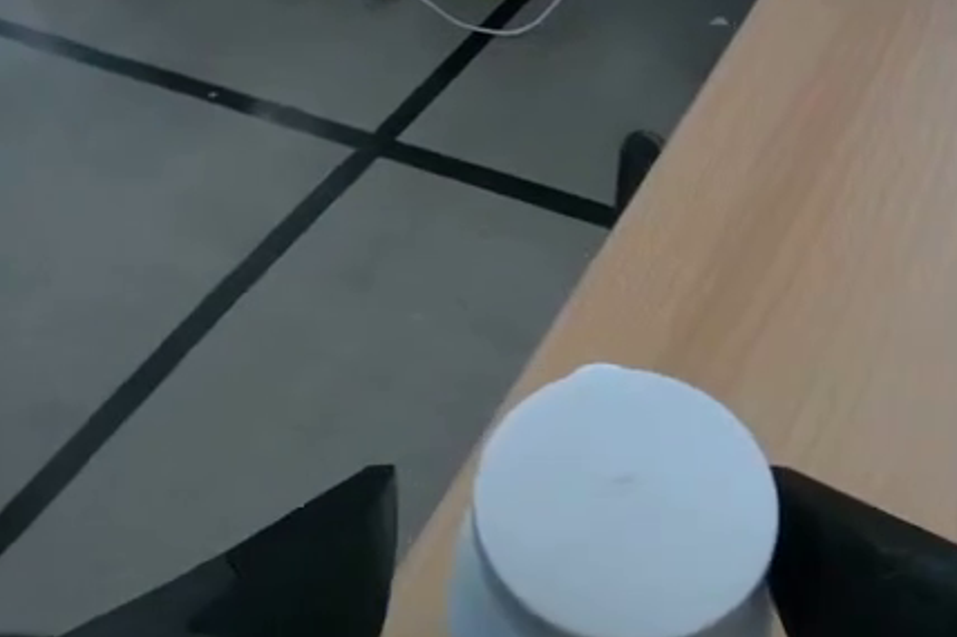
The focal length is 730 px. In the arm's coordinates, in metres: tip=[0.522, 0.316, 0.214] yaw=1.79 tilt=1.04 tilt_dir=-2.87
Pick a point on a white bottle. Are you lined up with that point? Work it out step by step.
White bottle: pixel (611, 609)
Spot straight below the gripper: (590, 506)
Error right in the picture: about 0.001 m
Error up in the picture: about -0.024 m
Picture right, in the arm's axes = (cos(yaw), sin(yaw)) = (cos(1.79), sin(1.79)) = (-0.217, 0.976)
Picture up, in the arm's axes = (-sin(yaw), cos(yaw)) = (-0.976, -0.217)
Move = error right * picture right + error up * picture up = 0.001 * (-0.217, 0.976) + (-0.024) * (-0.976, -0.217) = (0.023, 0.006) m
New position = tip + move = (0.522, 0.316) + (0.023, 0.006) = (0.545, 0.322) m
Length of the move = sqrt(0.023^2 + 0.006^2) = 0.024 m
Lined up (within 0.02 m)? 0.024 >= 0.02, so no
